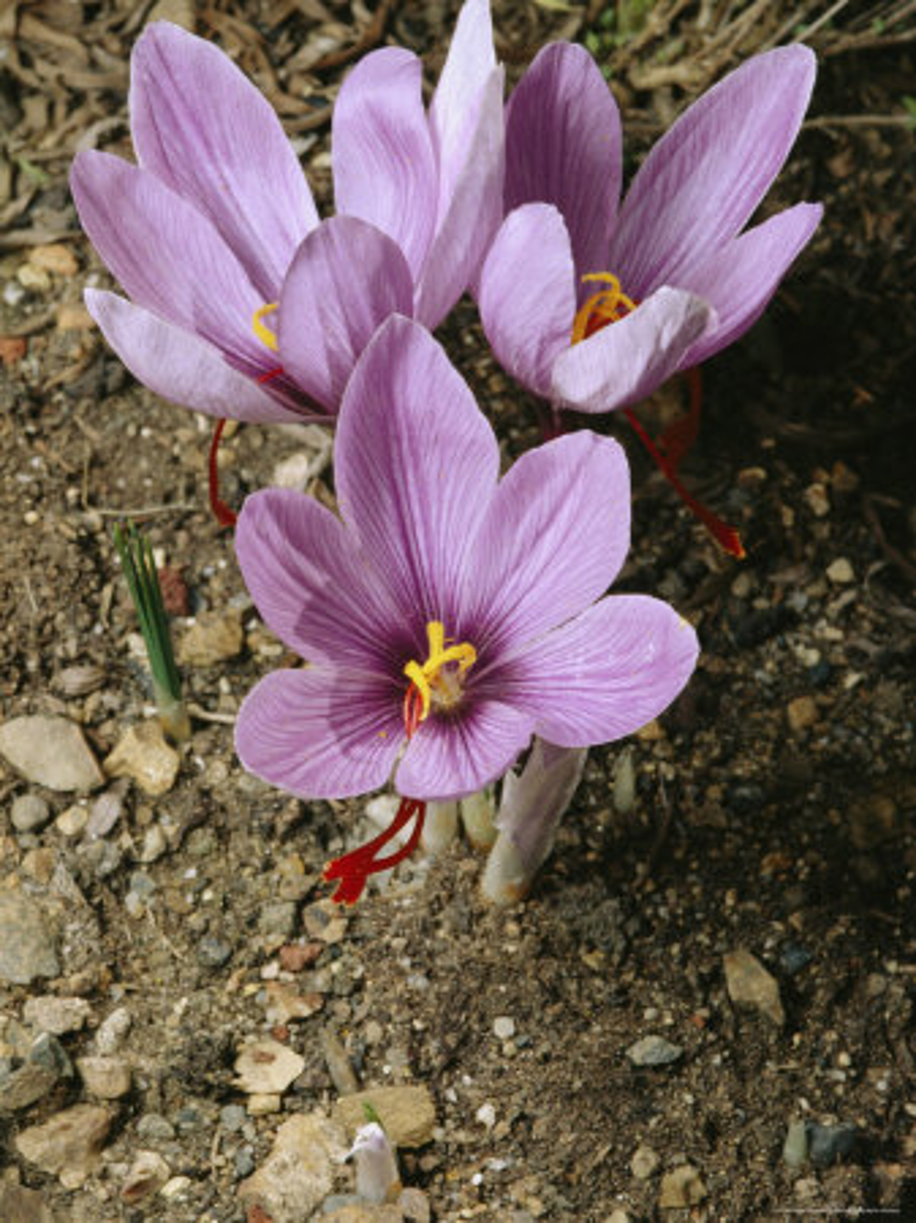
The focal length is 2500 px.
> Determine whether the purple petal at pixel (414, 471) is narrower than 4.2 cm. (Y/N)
Y
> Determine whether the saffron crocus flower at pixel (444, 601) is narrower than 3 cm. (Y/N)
N
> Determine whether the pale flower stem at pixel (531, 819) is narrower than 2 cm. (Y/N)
Y
